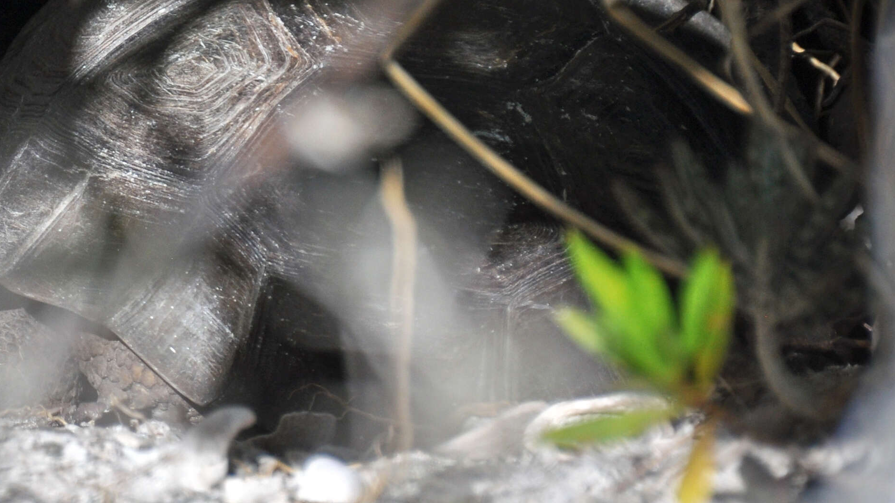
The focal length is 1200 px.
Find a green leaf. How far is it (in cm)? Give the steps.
Pixel: (611, 426)
Endpoints: (545, 440), (681, 412)
Size in the image = sqrt((681 - 545)^2 + (440 - 412)^2) = 139 px
Actual size: about 3.8 cm
Distance = focal length * actual size / size in the image = 1200 * 3.8 / 139 = 32.8 cm
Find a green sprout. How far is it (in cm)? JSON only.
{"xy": [653, 350], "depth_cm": 31.7}
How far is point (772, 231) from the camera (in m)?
0.39
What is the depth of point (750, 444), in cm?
45.1
